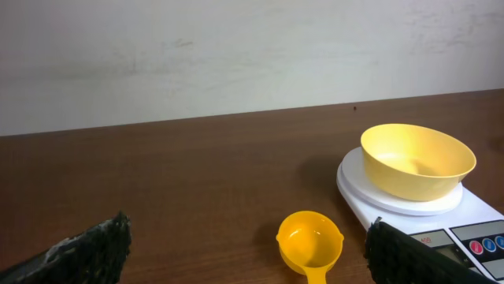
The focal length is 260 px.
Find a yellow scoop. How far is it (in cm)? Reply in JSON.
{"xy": [309, 237], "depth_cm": 28.0}
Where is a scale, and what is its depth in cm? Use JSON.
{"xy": [453, 222], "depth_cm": 28.1}
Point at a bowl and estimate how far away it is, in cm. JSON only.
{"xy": [419, 161], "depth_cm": 34.9}
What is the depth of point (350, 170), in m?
0.35
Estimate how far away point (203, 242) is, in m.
0.30
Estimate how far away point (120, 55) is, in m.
0.53
